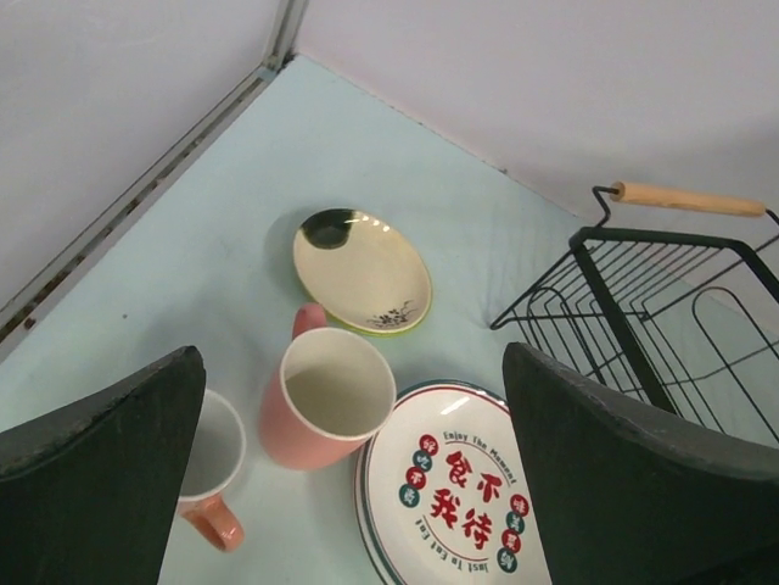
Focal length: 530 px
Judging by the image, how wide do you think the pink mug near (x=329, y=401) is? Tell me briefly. Probably around 81 millimetres.
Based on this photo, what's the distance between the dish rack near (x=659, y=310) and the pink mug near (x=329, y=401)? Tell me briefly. roughly 552 millimetres
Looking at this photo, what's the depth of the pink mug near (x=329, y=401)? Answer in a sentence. That's 407 millimetres.
